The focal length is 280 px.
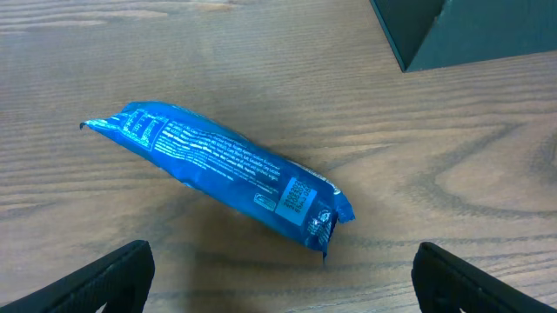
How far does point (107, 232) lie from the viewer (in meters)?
0.194

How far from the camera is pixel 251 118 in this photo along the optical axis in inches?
9.11

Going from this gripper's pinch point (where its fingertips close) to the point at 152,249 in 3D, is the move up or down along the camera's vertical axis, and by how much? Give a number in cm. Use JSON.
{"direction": "down", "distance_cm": 2.8}

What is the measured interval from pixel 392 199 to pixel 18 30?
0.373 m

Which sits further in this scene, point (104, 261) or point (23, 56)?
point (23, 56)

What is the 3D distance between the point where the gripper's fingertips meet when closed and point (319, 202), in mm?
68

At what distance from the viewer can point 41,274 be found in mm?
183

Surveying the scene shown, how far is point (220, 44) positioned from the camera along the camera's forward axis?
26.4 cm

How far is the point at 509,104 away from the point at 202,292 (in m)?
0.283

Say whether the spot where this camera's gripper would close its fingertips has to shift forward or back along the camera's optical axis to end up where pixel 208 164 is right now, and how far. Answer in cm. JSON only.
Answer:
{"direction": "forward", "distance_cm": 8.1}

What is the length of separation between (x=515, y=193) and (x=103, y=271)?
0.840ft

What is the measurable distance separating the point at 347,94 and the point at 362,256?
132 millimetres

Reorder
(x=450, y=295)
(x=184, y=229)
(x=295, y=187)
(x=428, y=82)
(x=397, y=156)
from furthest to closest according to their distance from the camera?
(x=428, y=82)
(x=397, y=156)
(x=184, y=229)
(x=295, y=187)
(x=450, y=295)

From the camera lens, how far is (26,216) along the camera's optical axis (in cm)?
19.8

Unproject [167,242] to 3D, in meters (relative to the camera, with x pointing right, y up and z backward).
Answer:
(-0.077, -0.058, -0.191)

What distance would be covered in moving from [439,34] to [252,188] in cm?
18.0

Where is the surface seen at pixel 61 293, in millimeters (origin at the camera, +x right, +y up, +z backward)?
(-48, -30, -61)

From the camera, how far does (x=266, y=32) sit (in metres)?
0.271

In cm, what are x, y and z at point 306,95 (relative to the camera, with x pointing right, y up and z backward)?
(2.2, 5.3, -24.1)

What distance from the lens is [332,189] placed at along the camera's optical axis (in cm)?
16.8

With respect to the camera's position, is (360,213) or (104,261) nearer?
(104,261)

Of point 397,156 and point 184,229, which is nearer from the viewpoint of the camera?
point 184,229

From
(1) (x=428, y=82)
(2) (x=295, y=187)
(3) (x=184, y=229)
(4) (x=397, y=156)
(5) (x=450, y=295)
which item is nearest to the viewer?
(5) (x=450, y=295)

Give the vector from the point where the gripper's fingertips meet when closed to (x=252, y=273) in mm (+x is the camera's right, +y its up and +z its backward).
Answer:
(-17, -42, -88)

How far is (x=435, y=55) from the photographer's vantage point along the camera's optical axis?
23.3 cm

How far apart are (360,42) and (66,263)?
0.293 meters

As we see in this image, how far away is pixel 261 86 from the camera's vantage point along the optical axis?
245 millimetres
